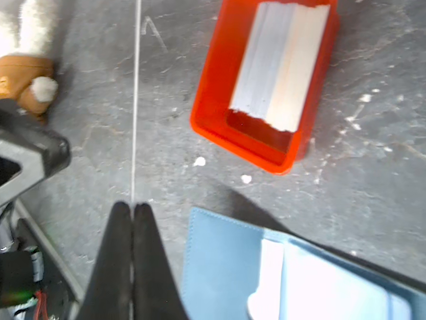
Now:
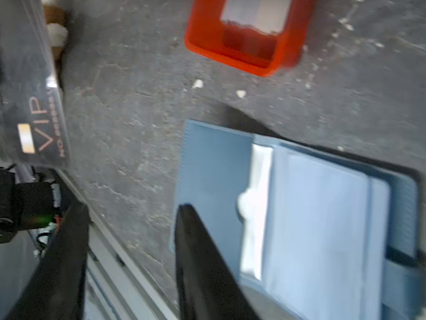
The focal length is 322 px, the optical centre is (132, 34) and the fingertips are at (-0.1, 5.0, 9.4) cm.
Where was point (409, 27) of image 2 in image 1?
[416, 135]
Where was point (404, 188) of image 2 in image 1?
[424, 308]
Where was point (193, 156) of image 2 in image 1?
[199, 247]
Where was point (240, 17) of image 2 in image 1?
[250, 108]
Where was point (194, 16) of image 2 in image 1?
[200, 98]
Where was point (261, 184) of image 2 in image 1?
[272, 287]
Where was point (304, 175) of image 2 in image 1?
[319, 282]
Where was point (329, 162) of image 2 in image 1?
[344, 269]
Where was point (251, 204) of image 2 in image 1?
[262, 309]
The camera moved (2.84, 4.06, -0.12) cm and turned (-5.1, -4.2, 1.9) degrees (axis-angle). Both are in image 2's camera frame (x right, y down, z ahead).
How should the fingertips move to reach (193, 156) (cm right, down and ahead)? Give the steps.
In image 1: (199, 247)
Lens distortion: small, but non-square pixels can throw off triangulation
Estimated depth ≈ 28.3 cm
Right of the camera ≈ 5.4 cm
Down from the camera ≈ 10.1 cm
Offset = (right, down, depth) − fingertips = (5.4, 10.1, 28.3) − (-0.1, 5.0, 9.4) = (5.5, 5.1, 18.9) cm
If I closed now, would that point be between the fingertips? no
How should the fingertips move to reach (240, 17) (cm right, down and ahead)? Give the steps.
In image 1: (250, 108)
Lens distortion: small, but non-square pixels can throw off triangulation
Estimated depth ≈ 24.4 cm
Right of the camera = (x − centre x) × depth / focal length = (240 − 132) × 24.4 / 322 = 8.2 cm
Down from the camera = (y − centre y) × depth / focal length = (17 − 34) × 24.4 / 322 = -1.3 cm
Offset = (right, down, depth) − fingertips = (8.2, -1.3, 24.4) − (-0.1, 5.0, 9.4) = (8.3, -6.3, 15.0) cm
If I closed now, would that point be between the fingertips? no
